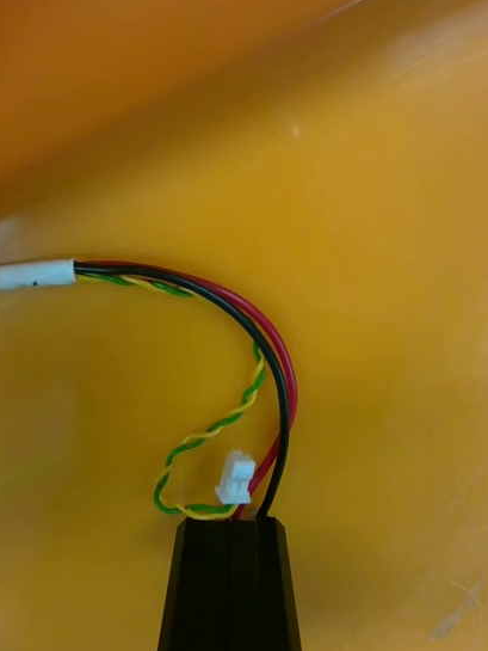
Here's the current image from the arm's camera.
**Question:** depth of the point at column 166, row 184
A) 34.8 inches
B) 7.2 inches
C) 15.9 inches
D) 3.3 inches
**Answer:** D)

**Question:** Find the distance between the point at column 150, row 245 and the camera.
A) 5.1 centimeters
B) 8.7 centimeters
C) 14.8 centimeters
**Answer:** B)

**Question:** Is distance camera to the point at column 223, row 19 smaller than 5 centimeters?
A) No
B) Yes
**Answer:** A)

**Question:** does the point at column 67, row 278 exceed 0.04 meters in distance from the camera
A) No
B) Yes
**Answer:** B)

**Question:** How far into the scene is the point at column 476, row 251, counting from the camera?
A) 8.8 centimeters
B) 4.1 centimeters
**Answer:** A)

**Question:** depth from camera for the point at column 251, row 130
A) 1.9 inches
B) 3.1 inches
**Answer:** B)

